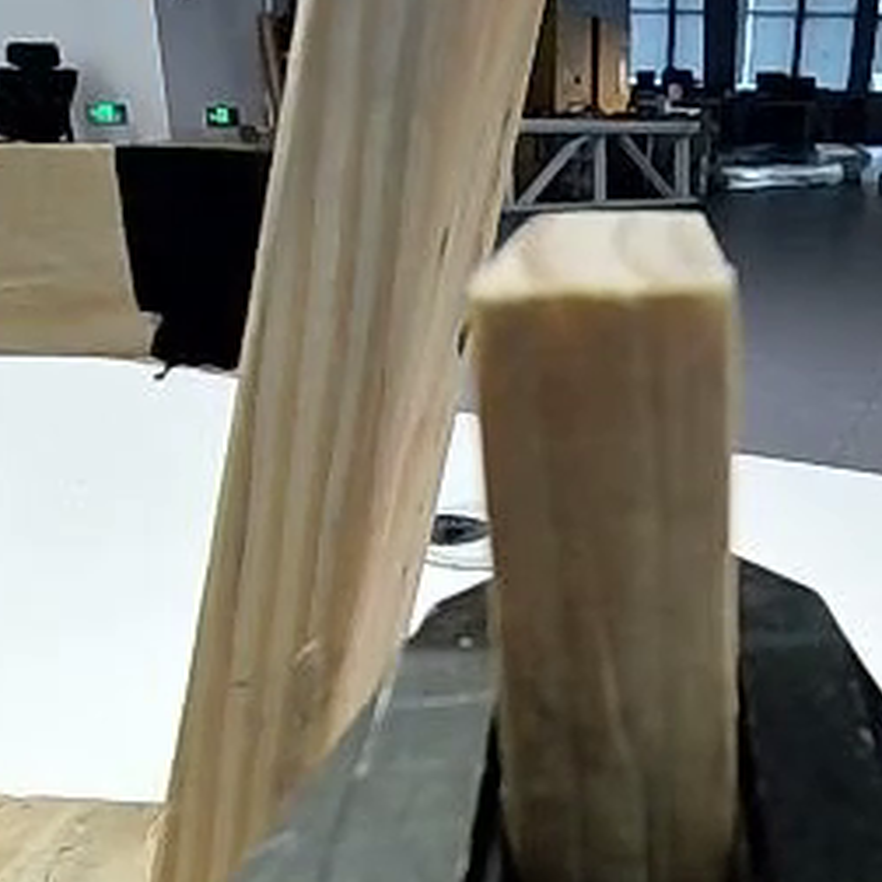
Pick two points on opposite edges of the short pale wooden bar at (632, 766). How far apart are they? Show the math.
True size ≈ 1.4 cm
Endpoints: (502, 766), (736, 766)
Size in pixels = 736 − 502 = 234 px
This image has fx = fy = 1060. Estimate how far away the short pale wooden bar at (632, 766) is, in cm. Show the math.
Depth = focal length × true size ÷ size in pixels = 1060 × 1.4 ÷ 234 = 6.3 cm
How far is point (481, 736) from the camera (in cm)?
6.9
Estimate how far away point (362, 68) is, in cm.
9.2
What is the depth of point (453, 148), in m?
0.095
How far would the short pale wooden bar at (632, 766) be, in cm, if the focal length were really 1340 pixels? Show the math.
Depth = focal length × true size ÷ size in pixels = 1340 × 1.4 ÷ 234 = 8.0 cm
